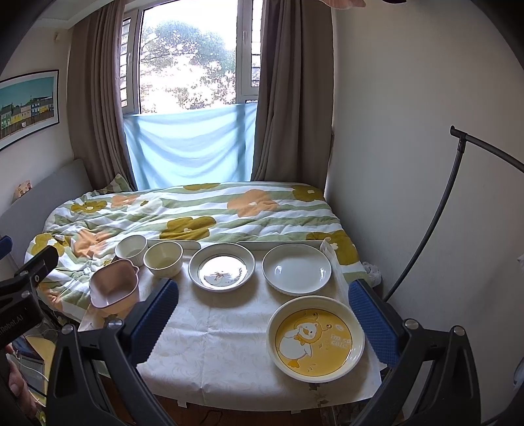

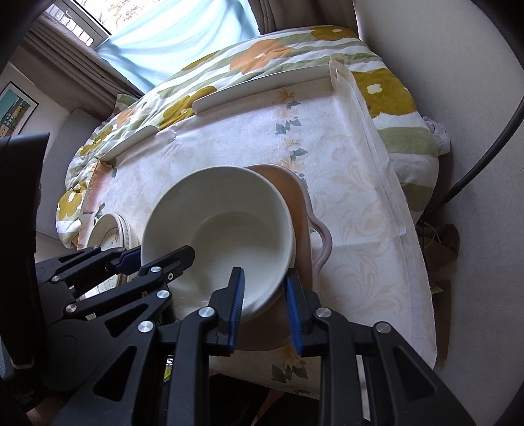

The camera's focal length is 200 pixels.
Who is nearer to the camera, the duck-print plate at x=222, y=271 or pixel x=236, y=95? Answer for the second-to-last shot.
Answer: The duck-print plate at x=222, y=271
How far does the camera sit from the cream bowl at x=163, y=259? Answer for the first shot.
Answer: 51.1 cm
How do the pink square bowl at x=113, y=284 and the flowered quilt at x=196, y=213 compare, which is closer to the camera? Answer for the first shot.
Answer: The pink square bowl
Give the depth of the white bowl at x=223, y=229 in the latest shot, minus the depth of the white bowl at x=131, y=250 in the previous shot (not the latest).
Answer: -36.4 cm
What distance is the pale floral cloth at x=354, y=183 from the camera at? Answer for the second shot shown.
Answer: 18.8 cm
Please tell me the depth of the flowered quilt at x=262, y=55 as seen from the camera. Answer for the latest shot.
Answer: 63.4 cm
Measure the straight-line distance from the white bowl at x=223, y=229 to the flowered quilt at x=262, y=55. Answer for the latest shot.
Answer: 85.5 cm
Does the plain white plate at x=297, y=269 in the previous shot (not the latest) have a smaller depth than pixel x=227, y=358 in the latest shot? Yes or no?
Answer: No
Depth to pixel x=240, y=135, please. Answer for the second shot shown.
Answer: 26.9 cm
